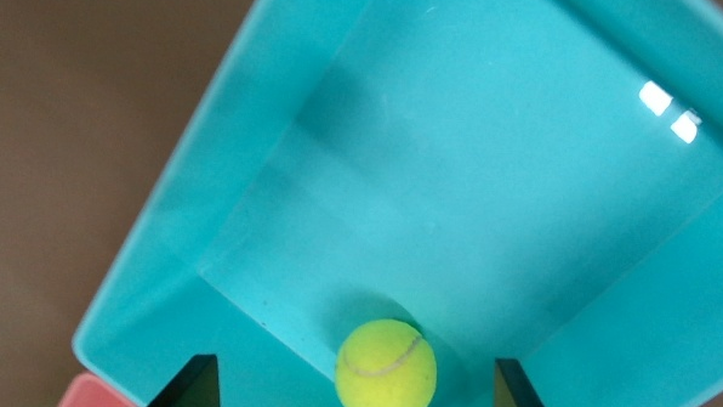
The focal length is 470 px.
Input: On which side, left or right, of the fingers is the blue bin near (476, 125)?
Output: right
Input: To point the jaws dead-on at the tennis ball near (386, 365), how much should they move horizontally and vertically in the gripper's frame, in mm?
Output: right: 9; down: 52
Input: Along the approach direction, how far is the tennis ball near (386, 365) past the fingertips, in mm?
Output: 108
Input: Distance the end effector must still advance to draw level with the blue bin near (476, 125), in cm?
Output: 11.9
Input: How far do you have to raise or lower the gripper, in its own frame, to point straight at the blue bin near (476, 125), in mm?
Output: up: 88
